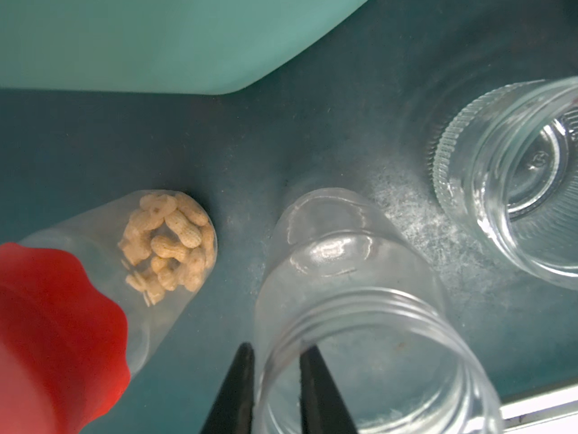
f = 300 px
Turn the photo upside down with a half-turn. Is the red screw lid then to the right or left of the jar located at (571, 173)?
right
Would turning the camera left swing it away from or toward the red screw lid?
toward
If grasping right here misses the jar, should the retry be further to the right or left in the camera view?
right
Of the statements the jar is nearer or the red screw lid is nearer, regarding closeness to the lens, which one holds?
the red screw lid is nearer
Suppose a radar at the camera lens pinged once. Would the echo off the red screw lid arrive after the echo off the jar?
no
